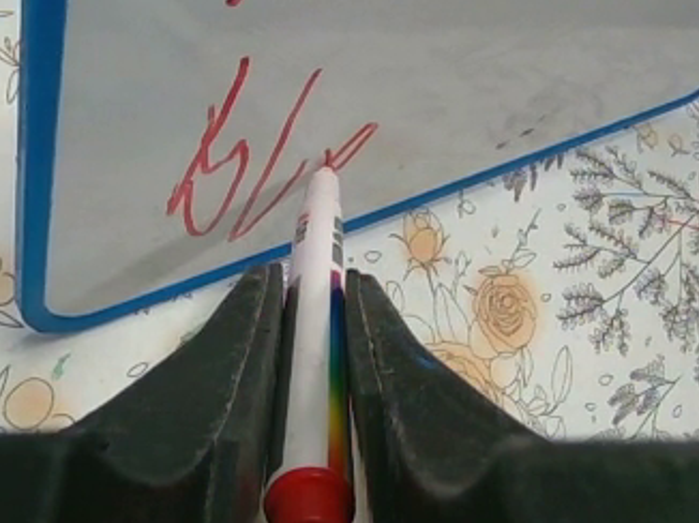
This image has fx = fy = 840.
- Camera distance of the spot at (410, 309)? Round it.
- 27 centimetres
- How far off is the spot at (93, 99) from whoever took this picture? Round it.
- 14 centimetres
- Give me the range from the camera to the spot at (187, 71). Round it.
- 15 centimetres
- Does the spot at (680, 116) lie farther from the camera than the spot at (318, 33)? Write 1 for yes and 0 for no.
- 1
- Can you tell me which is farther away, the spot at (530, 352) or the spot at (91, 249)?
- the spot at (530, 352)
- Based on this photo, what's the distance between the spot at (318, 33) and the spot at (187, 71)? Round it.
- 3 centimetres
